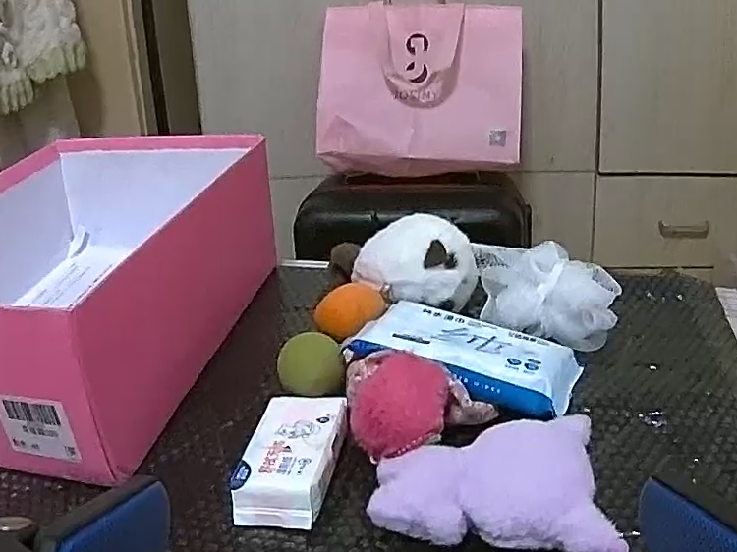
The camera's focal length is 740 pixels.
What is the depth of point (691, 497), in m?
0.11
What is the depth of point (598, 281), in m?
0.44
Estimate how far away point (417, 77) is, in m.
1.07
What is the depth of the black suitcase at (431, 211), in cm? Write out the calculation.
Physical span ≈ 35.6 cm
Opposite edges: (294, 220), (527, 205)
Span in the image = √((527 − 294)² + (220 − 205)²) = 233 px
Distance from the camera = focal length × physical span / span in the image = 740 × 35.6 / 233 = 113.1 cm
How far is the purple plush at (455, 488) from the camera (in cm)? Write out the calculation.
Physical span ≈ 9.7 cm
Opposite edges: (377, 488), (594, 488)
Span in the image = 594 − 377 = 217 px
Distance from the camera = focal length × physical span / span in the image = 740 × 9.7 / 217 = 33.1 cm
